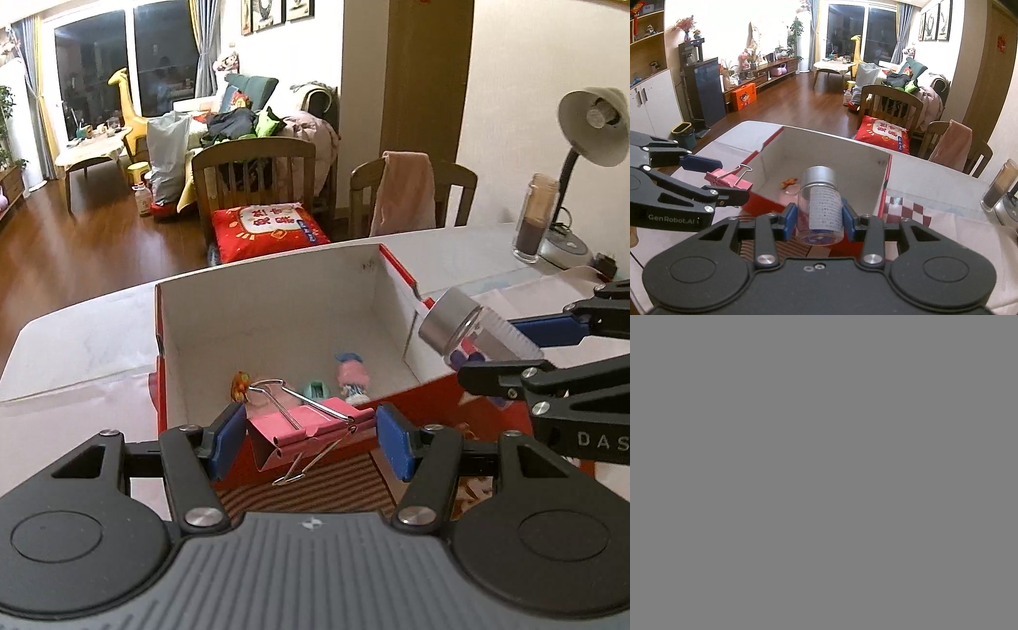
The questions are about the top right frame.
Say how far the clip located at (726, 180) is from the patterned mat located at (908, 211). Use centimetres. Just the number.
38.3
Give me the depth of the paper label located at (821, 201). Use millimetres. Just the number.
133
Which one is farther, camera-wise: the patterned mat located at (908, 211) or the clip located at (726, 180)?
patterned mat
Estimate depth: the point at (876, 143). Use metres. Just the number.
0.998
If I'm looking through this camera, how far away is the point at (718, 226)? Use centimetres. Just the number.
7.7
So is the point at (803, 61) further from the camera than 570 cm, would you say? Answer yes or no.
no
